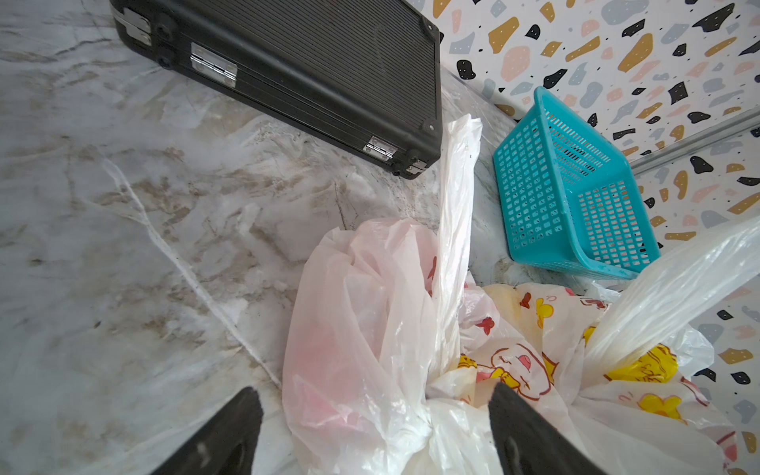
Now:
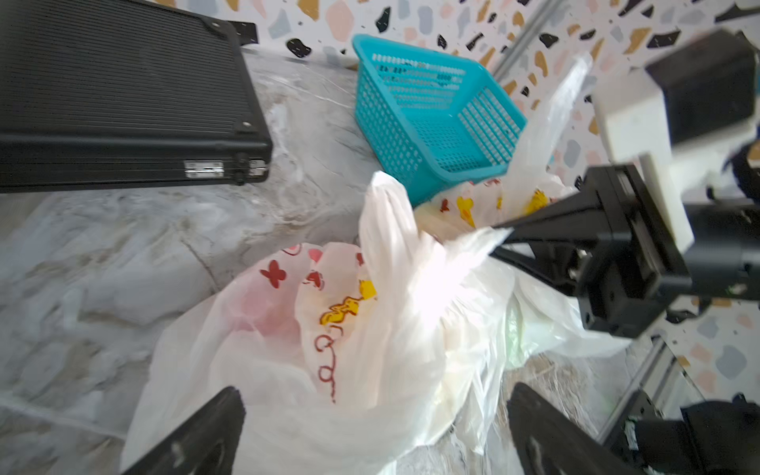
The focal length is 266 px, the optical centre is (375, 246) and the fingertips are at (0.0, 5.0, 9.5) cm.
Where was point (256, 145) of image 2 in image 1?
[431, 150]
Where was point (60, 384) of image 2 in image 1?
[223, 279]
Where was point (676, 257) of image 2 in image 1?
out of view
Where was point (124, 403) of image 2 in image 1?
[258, 322]
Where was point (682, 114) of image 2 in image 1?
out of view
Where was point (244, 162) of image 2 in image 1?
[413, 159]
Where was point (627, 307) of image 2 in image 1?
out of view
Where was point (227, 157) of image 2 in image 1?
[403, 148]
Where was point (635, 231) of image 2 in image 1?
out of view
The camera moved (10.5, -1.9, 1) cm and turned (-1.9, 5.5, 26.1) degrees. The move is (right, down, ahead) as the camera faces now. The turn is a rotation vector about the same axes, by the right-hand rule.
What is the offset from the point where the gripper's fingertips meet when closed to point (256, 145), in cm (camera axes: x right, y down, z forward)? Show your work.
In image 1: (431, 150)
Lens distortion: small
Corrected for the turn = (431, 150) rotated by (1.9, -5.5, -26.1) degrees = (356, 132)
Disparity in x = 356 - 256 = 100 px
Pixels from centre = 356 - 375 = -19 px
Depth = (focal length * move right - pixels from centre * move ahead) / disparity = (266 * 10.5 - (-19) * 1) / 100 = (2793 - (-19)) / 100 = 2812 / 100 = 28.1 cm
Right of the camera ~ -12.6 cm
Down from the camera ~ -10.0 cm
Offset = (right, down, depth) - fingertips = (-12.6, -10.0, 28.1) - (0.0, 5.0, 9.5) = (-12.6, -15.0, 18.6) cm
Is that point where the fingertips would close? no
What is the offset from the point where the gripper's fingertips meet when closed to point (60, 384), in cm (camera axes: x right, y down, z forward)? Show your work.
In image 1: (223, 279)
Lens distortion: small
Corrected for the turn = (223, 279) rotated by (1.9, -5.5, -26.1) degrees = (220, 344)
Disparity in x = 220 - 60 = 160 px
Pixels from centre = 220 - 375 = -155 px
Depth = (focal length * move right - pixels from centre * move ahead) / disparity = (266 * 10.5 - (-155) * 1) / 160 = (2793 - (-155)) / 160 = 2948 / 160 = 18.4 cm
Right of the camera ~ -21.9 cm
Down from the camera ~ 8.9 cm
Offset = (right, down, depth) - fingertips = (-21.9, 8.9, 18.4) - (0.0, 5.0, 9.5) = (-21.9, 3.9, 8.9) cm
Is that point where the fingertips would close? no
